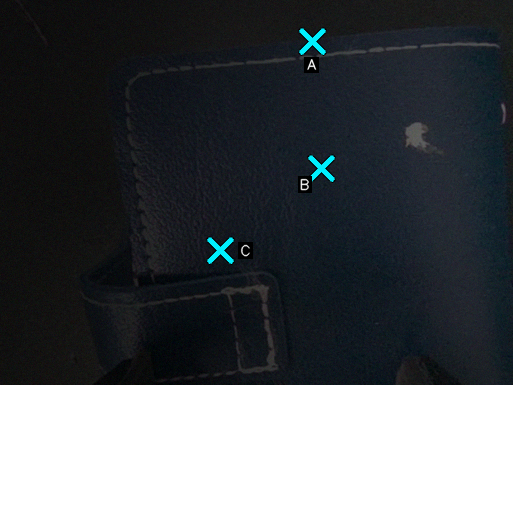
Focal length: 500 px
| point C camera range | 9.4 centimeters |
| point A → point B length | 2.3 centimeters |
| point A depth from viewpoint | 9.0 centimeters |
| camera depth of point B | 9.2 centimeters |
